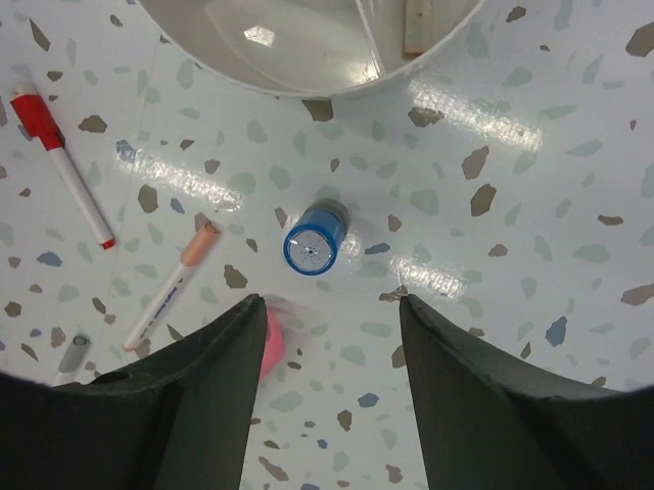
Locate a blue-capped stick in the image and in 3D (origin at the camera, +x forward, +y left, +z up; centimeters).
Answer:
(316,245), at (20.1, 0.9, 0.3)

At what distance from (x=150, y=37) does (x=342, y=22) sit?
0.380 ft

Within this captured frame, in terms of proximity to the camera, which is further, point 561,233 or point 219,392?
point 561,233

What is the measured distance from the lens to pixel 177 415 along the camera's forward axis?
6.6 cm

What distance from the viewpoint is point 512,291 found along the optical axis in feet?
0.845

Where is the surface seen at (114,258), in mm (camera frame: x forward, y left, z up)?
(286, 157, -5)

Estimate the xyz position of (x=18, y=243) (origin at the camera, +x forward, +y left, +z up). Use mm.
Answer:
(291, 232, 6)

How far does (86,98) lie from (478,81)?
23.8 centimetres

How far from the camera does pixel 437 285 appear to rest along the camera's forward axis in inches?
10.33

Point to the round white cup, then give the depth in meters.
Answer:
(307, 56), 0.215 meters

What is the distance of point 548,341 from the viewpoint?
0.871 feet

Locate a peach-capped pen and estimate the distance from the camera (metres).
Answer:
(173, 286), 0.276 metres

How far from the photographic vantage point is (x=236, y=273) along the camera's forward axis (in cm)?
27.7

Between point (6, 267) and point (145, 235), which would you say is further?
point (6, 267)

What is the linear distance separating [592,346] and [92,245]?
1.149ft

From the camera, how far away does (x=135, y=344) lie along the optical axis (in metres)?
0.295

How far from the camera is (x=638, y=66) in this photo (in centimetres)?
21.0

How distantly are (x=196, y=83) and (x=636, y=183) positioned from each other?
0.864 feet

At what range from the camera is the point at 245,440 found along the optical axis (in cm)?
11.6

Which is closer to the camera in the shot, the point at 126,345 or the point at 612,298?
the point at 612,298
